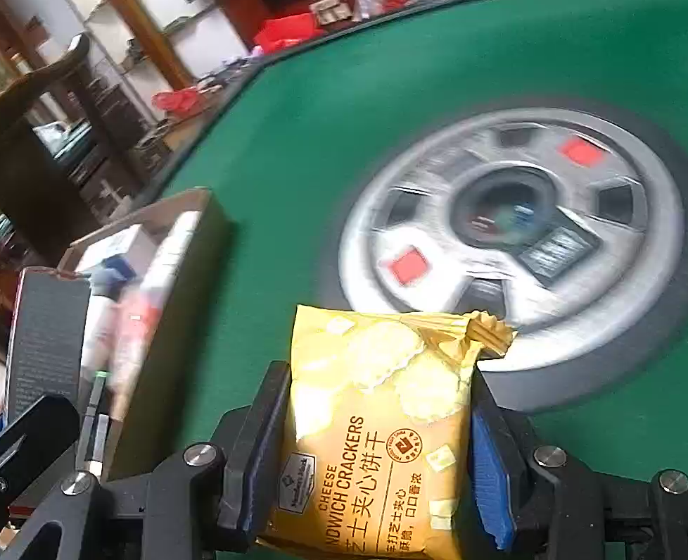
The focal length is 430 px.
If I'm looking through this camera, how far away is point (309,89)?
18.8 inches, roughly.
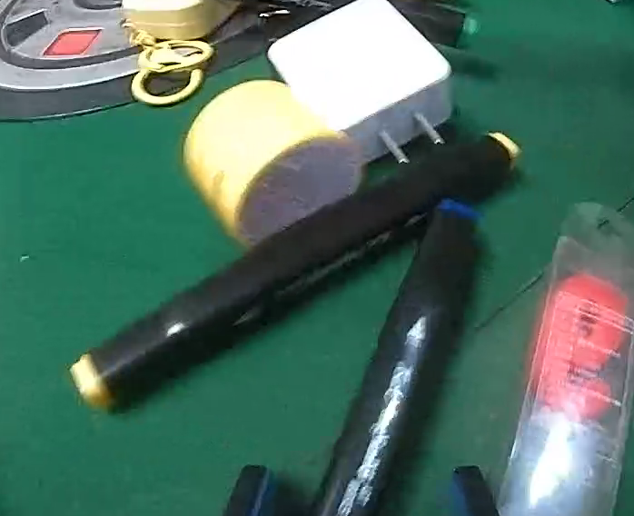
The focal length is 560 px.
If I'm looking through this camera, how far away is point (8,265)?
6.5 inches, roughly.
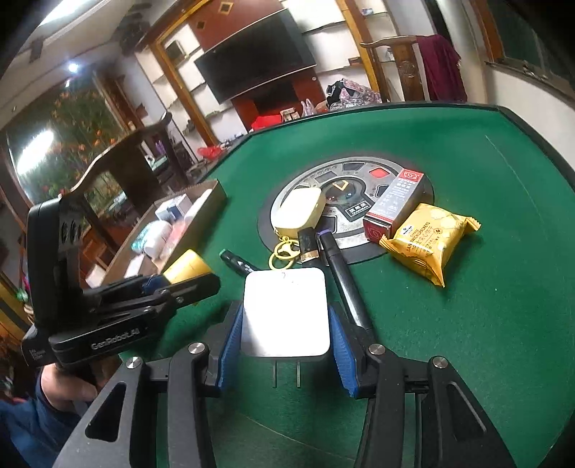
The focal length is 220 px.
If I'm looking through this camera, how far away is point (218,221)?
13.8 inches, roughly.
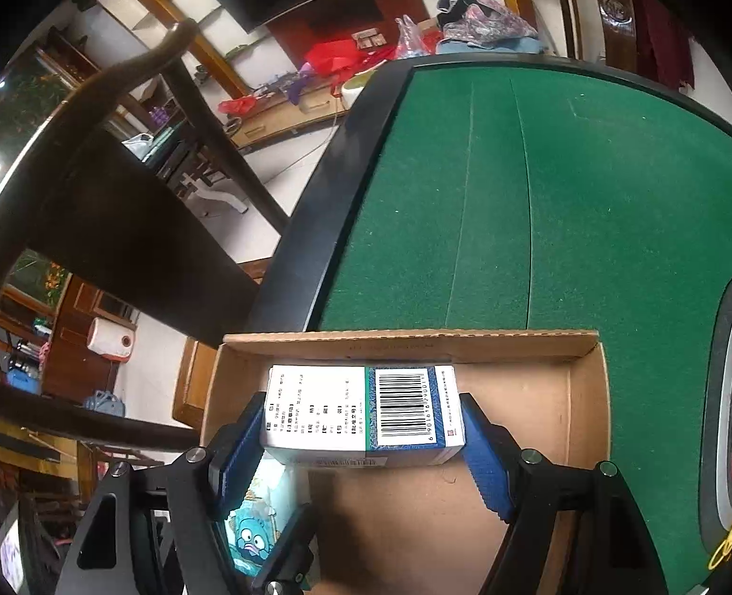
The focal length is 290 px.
If I'm looking through this camera, how far away is point (214,442)?
2.8 inches, roughly.
